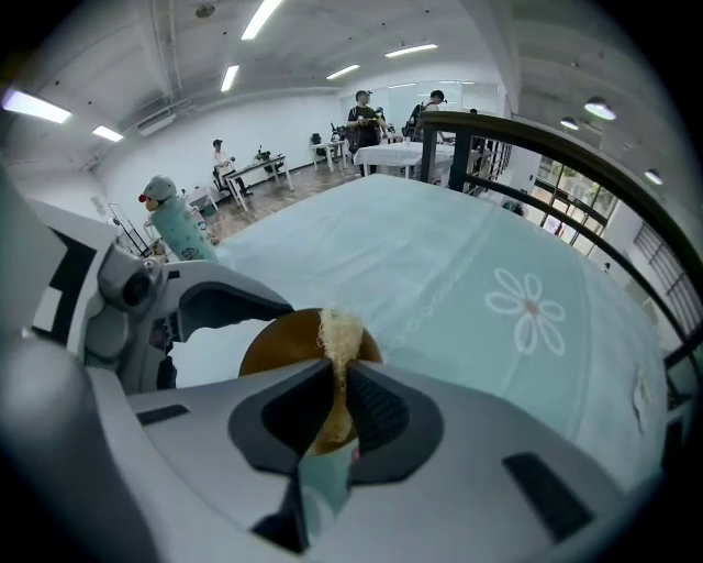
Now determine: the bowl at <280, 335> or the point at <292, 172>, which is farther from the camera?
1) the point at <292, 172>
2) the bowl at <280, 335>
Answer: 1
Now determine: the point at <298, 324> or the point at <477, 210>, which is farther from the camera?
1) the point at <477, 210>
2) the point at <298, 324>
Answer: 1
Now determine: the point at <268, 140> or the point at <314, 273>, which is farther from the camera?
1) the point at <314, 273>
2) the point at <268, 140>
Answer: 2
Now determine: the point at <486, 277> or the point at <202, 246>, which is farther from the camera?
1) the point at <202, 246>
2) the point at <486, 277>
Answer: 1
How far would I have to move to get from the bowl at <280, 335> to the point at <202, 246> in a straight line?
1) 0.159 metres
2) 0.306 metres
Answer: 2
